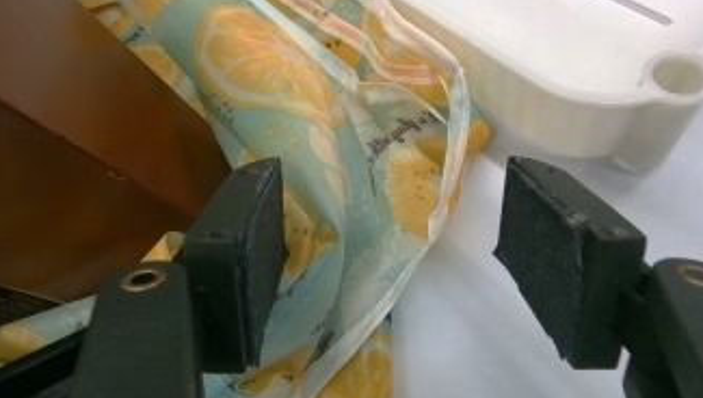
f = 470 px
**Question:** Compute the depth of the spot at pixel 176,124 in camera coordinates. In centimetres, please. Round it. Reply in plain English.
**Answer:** Measured from the camera, the spot at pixel 176,124 is 13 cm away.

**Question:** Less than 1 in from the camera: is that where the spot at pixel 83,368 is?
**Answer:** no

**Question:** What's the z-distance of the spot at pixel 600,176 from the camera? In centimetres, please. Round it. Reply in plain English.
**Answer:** The distance between the lens and the spot at pixel 600,176 is 15 cm.

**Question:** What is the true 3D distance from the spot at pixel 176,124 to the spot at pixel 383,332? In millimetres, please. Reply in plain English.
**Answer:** The direct distance between the spot at pixel 176,124 and the spot at pixel 383,332 works out to 83 mm.

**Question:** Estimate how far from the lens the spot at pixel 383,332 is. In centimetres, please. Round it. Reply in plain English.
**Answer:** Looking through the camera, the spot at pixel 383,332 is about 14 cm away.

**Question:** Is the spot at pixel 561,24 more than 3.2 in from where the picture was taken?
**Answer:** yes

